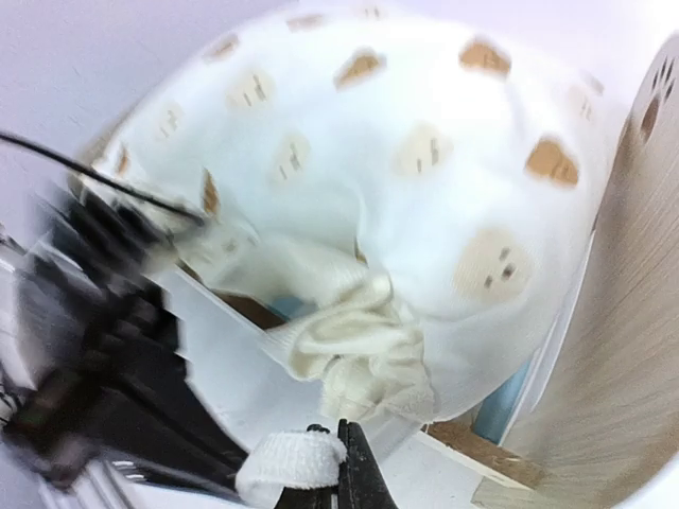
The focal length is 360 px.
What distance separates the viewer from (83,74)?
0.440 meters

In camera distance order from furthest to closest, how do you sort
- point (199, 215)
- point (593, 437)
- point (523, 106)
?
1. point (199, 215)
2. point (523, 106)
3. point (593, 437)

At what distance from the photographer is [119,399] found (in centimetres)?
10.9

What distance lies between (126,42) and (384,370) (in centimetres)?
62.9

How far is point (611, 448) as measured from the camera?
9.2cm

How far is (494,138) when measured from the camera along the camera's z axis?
17.5 cm

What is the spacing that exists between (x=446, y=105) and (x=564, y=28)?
0.397m

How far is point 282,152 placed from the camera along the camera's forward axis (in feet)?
0.693

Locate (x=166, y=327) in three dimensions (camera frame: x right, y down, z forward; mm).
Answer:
(-76, 33, 153)

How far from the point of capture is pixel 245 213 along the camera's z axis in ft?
0.733

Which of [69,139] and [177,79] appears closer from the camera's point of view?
[177,79]

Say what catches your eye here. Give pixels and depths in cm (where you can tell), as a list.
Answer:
- white cushion tie (292, 467)
- ruffle (361, 349): 15.6 cm

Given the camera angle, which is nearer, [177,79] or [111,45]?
[177,79]

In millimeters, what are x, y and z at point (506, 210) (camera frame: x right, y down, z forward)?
(83, -22, 160)

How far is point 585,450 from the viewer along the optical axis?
0.363 ft

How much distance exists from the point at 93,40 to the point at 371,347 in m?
0.608

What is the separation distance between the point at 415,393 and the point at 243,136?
18.8 centimetres

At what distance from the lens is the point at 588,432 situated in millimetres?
117
